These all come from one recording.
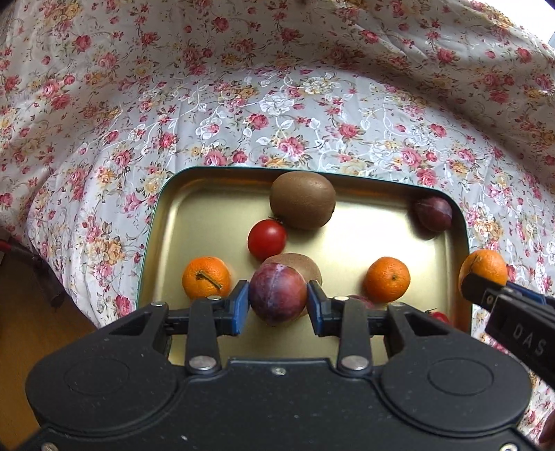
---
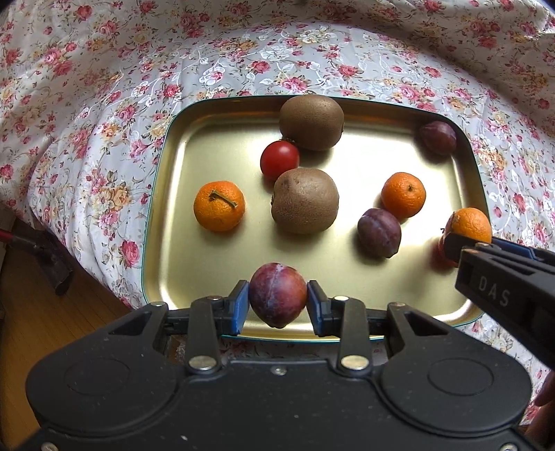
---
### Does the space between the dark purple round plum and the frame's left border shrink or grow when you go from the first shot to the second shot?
Grow

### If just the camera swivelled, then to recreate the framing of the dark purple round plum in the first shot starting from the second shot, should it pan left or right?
Right

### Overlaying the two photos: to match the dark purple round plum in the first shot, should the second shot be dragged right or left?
Left

